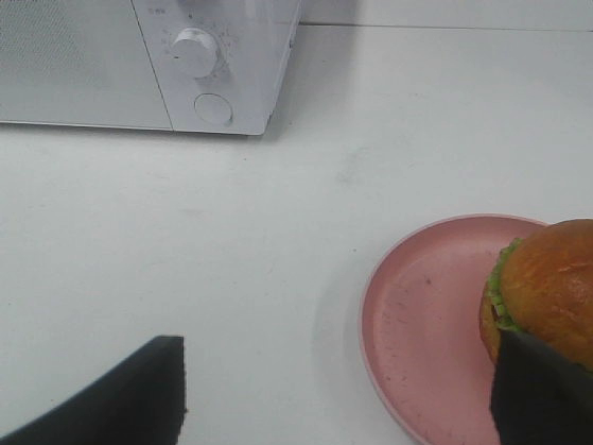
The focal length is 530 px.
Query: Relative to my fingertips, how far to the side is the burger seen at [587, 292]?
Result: 146 mm to the right
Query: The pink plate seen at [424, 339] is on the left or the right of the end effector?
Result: right
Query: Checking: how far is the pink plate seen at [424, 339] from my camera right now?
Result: approx. 392 mm
